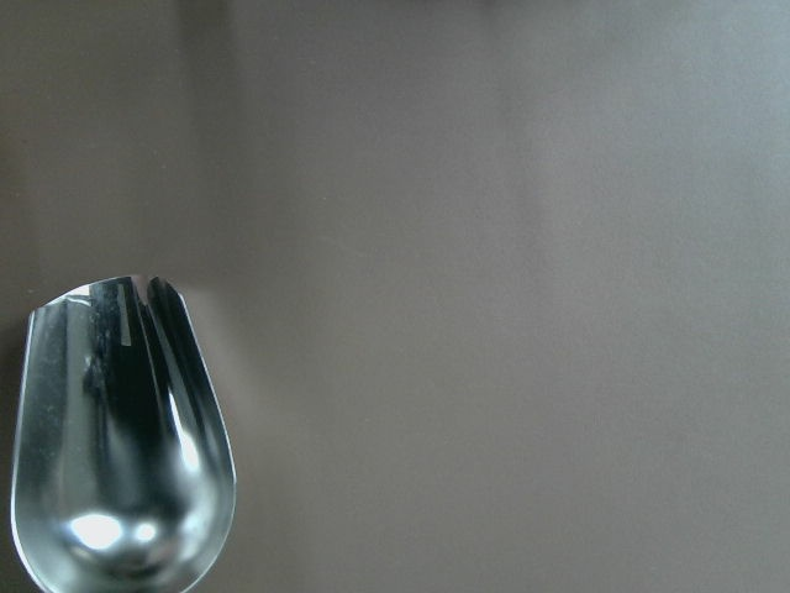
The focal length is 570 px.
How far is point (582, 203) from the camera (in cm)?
29.1
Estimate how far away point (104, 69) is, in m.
0.276
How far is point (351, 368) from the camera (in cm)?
29.0
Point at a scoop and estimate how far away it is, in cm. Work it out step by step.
Position in the image: (125, 487)
Endpoints: (16, 434), (226, 434)
Size in pixels = 226 − 16 = 210 px
Real size ≈ 9.2 cm
Distance = focal length × real size ÷ size in pixels = 570 × 9.2 ÷ 210 = 25.0 cm
